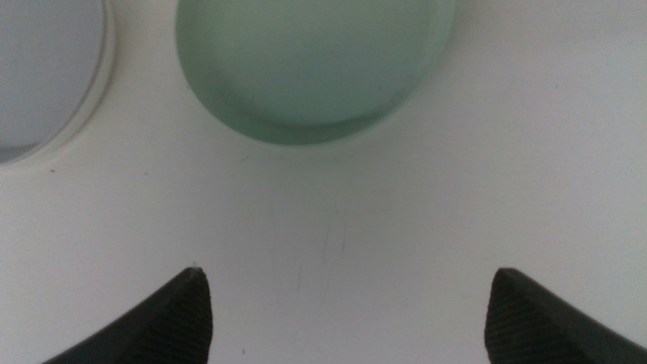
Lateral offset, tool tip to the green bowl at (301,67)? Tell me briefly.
For the green bowl: 2 cm left.
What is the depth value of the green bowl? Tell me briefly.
30 cm, roughly.
